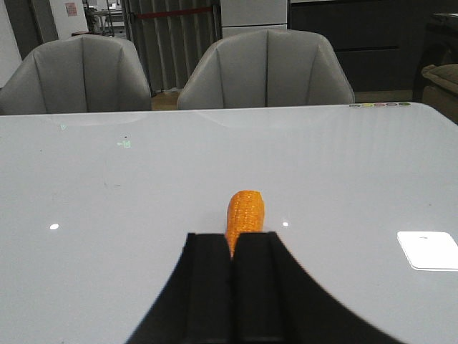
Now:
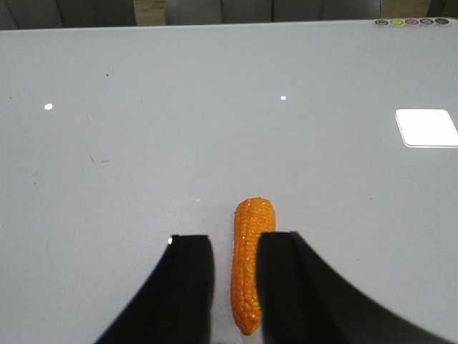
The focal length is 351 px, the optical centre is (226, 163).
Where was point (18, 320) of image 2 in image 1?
[20, 288]
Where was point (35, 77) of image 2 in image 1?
[63, 139]
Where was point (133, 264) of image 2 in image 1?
[134, 248]
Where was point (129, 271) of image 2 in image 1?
[130, 253]
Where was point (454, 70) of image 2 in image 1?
[419, 130]
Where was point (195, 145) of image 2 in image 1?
[196, 175]
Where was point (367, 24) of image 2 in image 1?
[343, 107]
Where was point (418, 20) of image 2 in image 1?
[385, 104]
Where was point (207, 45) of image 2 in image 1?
[210, 120]
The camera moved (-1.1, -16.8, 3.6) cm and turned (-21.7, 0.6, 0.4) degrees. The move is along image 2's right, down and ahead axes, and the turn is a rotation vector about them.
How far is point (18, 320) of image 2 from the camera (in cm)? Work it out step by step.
Same point in image 1: (20, 288)
Lens distortion: small
With the camera's turn undone = (20, 288) rotated by (21.7, -0.6, -0.4) degrees = (28, 152)
Disparity in y = 152 - 320 = -168 px
Pixels from centre = 152 - 163 = -11 px
Depth = (focal length × move down - pixels from centre × move ahead) / disparity = (351 × (-16.8) - (-11) × 3.6) / (-168) = (-5896.8 - (-39.6)) / (-168) = -5857.2 / (-168) = 34.9 cm
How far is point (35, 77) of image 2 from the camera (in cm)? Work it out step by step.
Same point in image 1: (63, 139)
Lens distortion: small
With the camera's turn undone = (63, 139) rotated by (21.7, -0.6, -0.4) degrees = (40, -4)
Disparity in y = -4 - 77 = -81 px
Pixels from centre = -4 - 163 = -167 px
Depth = (focal length × move down - pixels from centre × move ahead) / disparity = (351 × (-16.8) - (-167) × 3.6) / (-81) = (-5896.8 - (-601.2)) / (-81) = -5295.6 / (-81) = 65.4 cm
